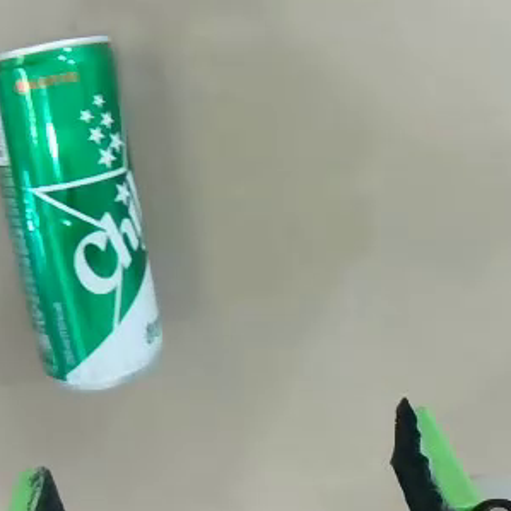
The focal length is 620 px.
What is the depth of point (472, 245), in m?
0.297
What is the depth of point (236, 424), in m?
0.313
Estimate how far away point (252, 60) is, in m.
0.253
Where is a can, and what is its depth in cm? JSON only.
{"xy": [70, 236], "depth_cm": 21.7}
